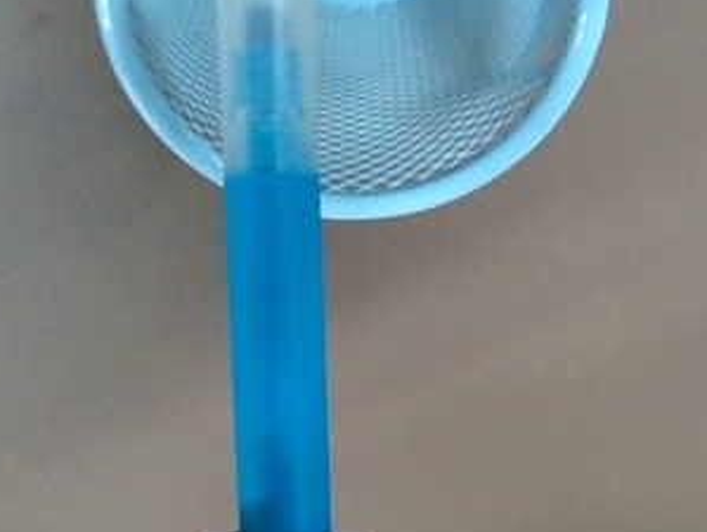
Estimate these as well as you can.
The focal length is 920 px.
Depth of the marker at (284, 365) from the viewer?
0.139 metres
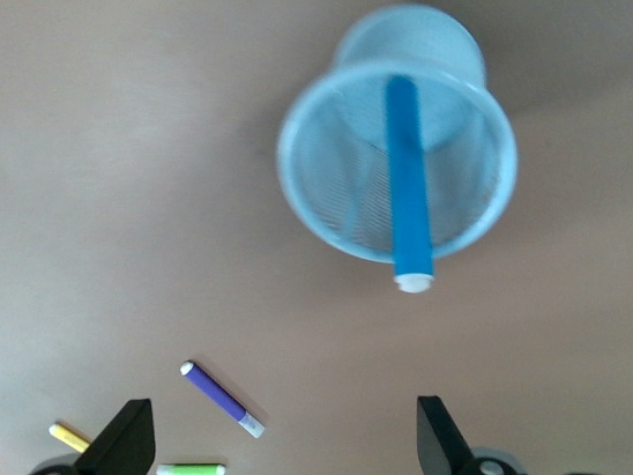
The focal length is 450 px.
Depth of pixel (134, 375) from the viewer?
0.537 metres
